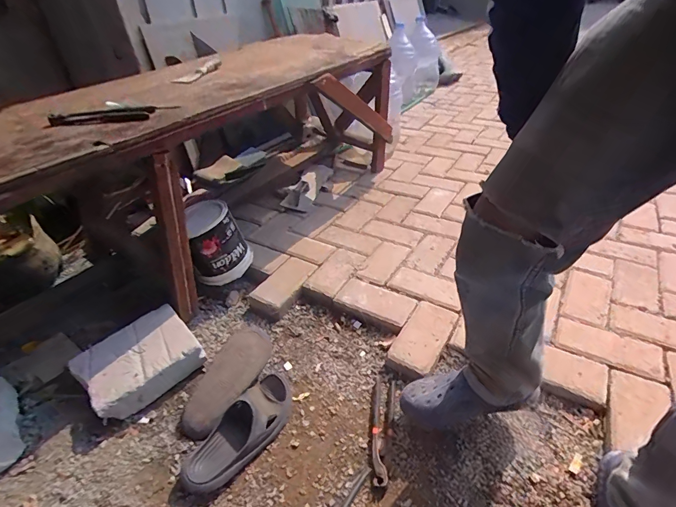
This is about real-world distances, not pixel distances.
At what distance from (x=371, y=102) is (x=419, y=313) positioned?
3.284 feet

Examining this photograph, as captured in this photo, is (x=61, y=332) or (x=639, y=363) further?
(x=61, y=332)

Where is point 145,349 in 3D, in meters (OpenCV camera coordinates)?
(-0.451, 0.225, 0.882)

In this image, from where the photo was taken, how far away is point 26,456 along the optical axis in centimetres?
76.2

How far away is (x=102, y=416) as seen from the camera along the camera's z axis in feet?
2.588

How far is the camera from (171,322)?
0.929 m

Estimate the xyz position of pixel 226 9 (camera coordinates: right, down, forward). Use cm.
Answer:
(-52.9, -116.2, 179.2)

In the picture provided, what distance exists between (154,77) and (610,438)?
1.487 metres

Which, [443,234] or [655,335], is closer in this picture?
[655,335]

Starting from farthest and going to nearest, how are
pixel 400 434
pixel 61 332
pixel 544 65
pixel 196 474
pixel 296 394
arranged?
1. pixel 61 332
2. pixel 296 394
3. pixel 400 434
4. pixel 196 474
5. pixel 544 65

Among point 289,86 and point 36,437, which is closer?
point 36,437

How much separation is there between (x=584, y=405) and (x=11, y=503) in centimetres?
113.1

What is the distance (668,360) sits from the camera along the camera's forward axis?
0.834 m

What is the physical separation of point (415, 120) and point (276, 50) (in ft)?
4.326

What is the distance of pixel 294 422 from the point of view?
32.22 inches

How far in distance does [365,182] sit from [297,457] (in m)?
1.196

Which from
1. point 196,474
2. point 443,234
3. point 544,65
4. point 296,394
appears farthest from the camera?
point 443,234

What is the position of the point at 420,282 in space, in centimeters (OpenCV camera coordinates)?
(23.9, 8.4, 108.9)

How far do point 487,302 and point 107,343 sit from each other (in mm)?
840

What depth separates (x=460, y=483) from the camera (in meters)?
0.705

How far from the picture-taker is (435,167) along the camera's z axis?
177.3 cm

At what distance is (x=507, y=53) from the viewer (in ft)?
1.421

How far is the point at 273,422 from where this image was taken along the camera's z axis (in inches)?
31.19
